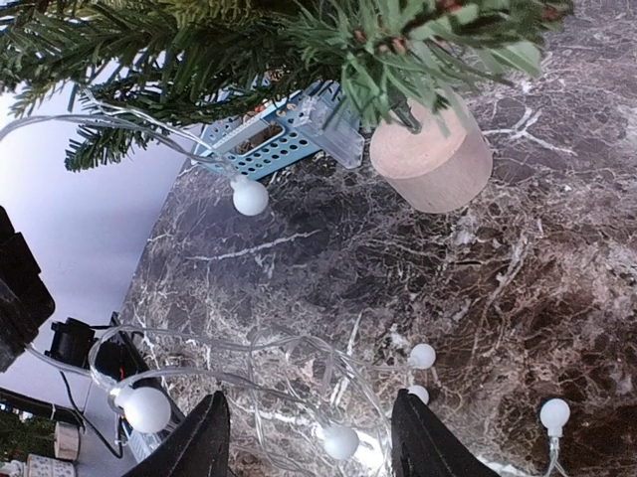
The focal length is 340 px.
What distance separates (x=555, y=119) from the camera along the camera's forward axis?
0.19 metres

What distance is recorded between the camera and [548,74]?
0.20 m

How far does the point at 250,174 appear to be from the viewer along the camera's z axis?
0.42m

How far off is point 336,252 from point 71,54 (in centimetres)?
24.0

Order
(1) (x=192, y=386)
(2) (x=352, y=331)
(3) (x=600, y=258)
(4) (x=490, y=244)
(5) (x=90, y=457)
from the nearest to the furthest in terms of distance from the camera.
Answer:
(3) (x=600, y=258), (4) (x=490, y=244), (2) (x=352, y=331), (1) (x=192, y=386), (5) (x=90, y=457)

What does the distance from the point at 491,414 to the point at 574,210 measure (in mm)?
128

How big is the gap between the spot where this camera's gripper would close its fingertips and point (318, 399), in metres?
0.16

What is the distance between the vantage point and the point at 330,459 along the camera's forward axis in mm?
203

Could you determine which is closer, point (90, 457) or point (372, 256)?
point (372, 256)

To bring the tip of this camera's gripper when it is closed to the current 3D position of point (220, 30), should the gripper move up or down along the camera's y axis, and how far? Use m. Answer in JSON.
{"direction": "up", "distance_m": 0.120}

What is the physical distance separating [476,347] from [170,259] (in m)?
0.50

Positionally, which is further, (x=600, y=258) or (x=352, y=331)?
(x=352, y=331)

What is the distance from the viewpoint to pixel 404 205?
25.7 cm

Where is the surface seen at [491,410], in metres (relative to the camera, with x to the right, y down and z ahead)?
(0.099, 0.094, 0.152)

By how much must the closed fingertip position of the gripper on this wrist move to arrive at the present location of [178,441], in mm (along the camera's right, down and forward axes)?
(-31, -5, -28)

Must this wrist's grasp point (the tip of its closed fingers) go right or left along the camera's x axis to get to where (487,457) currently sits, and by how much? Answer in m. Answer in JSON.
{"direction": "right", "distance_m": 0.095}

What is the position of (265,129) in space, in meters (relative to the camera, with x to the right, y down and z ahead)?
(-0.046, -0.113, 0.339)

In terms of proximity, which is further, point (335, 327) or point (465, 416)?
point (335, 327)

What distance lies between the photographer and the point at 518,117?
210 mm

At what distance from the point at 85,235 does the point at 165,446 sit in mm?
749

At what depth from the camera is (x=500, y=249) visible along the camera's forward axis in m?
0.19

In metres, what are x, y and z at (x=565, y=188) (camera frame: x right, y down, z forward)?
(0.159, -0.031, 0.169)

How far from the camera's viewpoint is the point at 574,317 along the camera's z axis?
140 millimetres

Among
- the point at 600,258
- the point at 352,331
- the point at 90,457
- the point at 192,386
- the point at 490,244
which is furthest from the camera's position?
the point at 90,457

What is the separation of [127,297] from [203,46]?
685mm

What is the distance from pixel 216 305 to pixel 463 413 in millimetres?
298

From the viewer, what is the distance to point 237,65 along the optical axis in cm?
10.9
